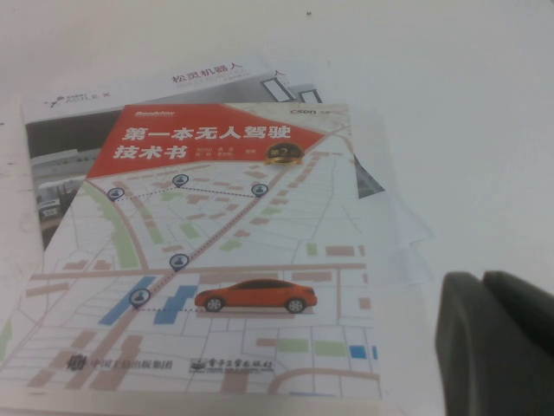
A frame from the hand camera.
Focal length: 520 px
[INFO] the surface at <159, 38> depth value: 56 cm
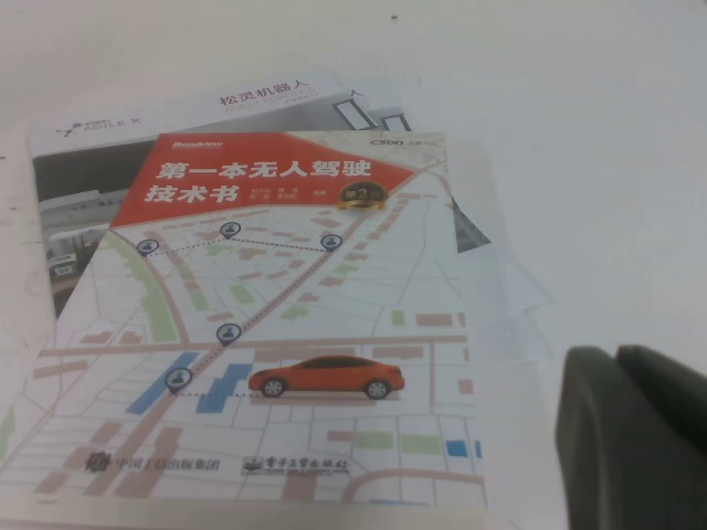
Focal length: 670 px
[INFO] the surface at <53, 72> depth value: 54 cm
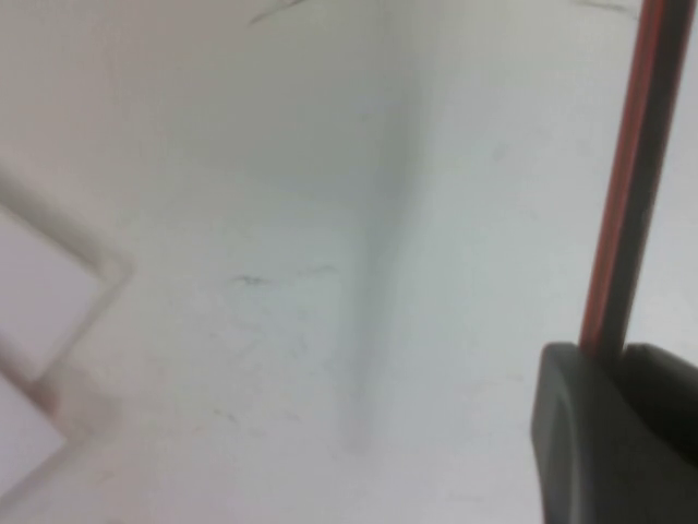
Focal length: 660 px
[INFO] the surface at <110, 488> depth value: 20 cm
